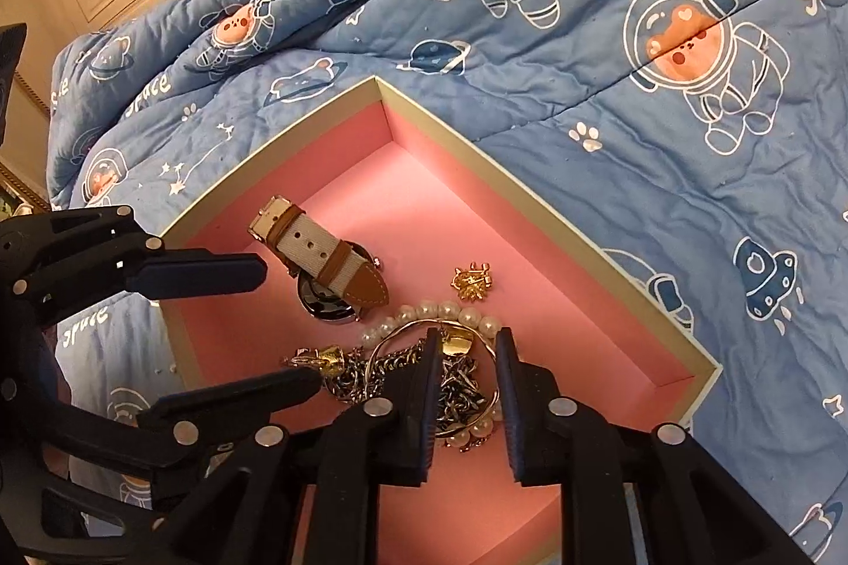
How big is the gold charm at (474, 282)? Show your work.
Real span ~ 1.8 cm
Edge pixels: (451, 286), (492, 279)
Apparent span = sqrt((492 - 451)**2 + (286 - 279)**2) = 42 px
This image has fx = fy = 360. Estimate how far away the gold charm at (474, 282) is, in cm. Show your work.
Distance from the camera = focal length * real span / apparent span = 360 * 1.8 / 42 = 15.4 cm
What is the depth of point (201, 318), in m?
0.14
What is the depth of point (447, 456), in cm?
12.7
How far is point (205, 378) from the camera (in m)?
0.11
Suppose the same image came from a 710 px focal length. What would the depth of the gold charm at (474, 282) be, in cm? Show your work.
Distance from the camera = focal length * real span / apparent span = 710 * 1.8 / 42 = 30.4 cm
